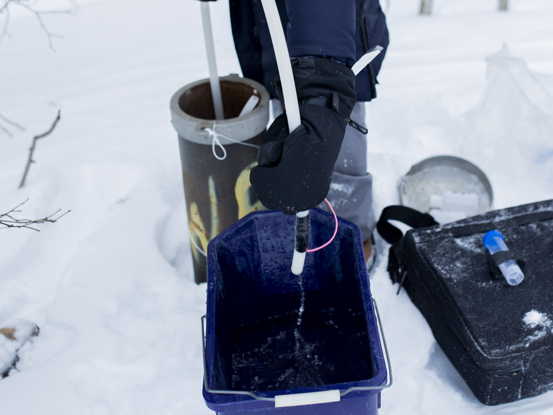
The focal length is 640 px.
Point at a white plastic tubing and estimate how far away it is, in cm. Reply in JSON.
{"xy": [266, 6], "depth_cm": 78.3}
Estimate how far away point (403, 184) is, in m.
1.431
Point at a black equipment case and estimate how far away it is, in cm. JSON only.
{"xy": [552, 288], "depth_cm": 105.0}
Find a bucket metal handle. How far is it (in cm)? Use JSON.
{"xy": [283, 396], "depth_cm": 76.0}
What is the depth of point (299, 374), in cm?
102.1
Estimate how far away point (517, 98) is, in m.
1.475
